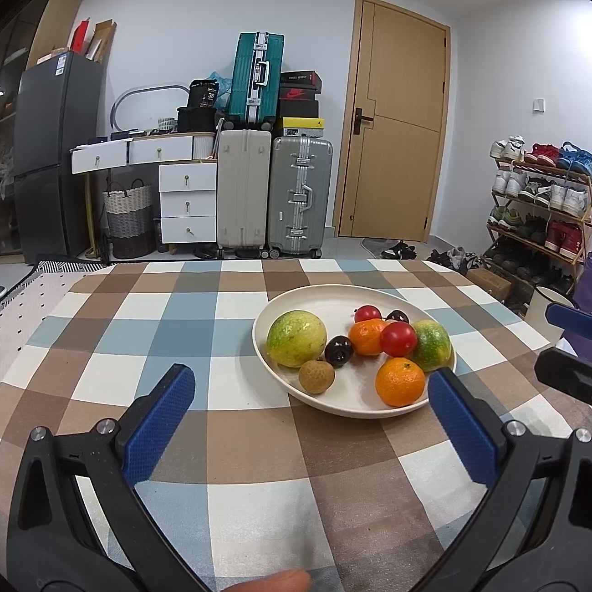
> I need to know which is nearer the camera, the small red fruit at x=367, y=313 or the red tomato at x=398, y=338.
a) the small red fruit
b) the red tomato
b)
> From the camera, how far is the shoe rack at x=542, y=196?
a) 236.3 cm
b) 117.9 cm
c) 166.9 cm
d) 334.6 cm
b)
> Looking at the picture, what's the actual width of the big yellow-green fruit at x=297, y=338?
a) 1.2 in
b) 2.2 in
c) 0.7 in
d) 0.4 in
b)
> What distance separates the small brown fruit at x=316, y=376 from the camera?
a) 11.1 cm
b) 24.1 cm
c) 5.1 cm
b)
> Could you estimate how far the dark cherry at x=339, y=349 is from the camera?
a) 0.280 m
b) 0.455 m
a)
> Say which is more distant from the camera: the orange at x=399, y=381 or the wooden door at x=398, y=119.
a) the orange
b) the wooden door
b)
